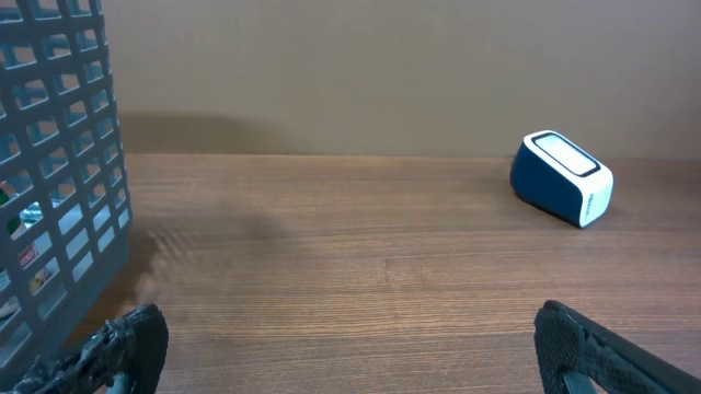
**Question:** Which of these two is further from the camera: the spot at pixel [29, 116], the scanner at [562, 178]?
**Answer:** The more distant is the scanner at [562, 178].

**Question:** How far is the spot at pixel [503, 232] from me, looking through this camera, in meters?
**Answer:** Its depth is about 0.443 m.

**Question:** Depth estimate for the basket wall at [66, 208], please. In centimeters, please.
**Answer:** Approximately 25.1 cm.

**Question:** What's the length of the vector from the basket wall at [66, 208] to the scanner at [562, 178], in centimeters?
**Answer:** roughly 51.1 cm

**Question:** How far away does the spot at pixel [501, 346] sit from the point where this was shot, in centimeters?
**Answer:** Its depth is about 29.6 cm.

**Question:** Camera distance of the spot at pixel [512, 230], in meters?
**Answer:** 0.449 m, roughly.

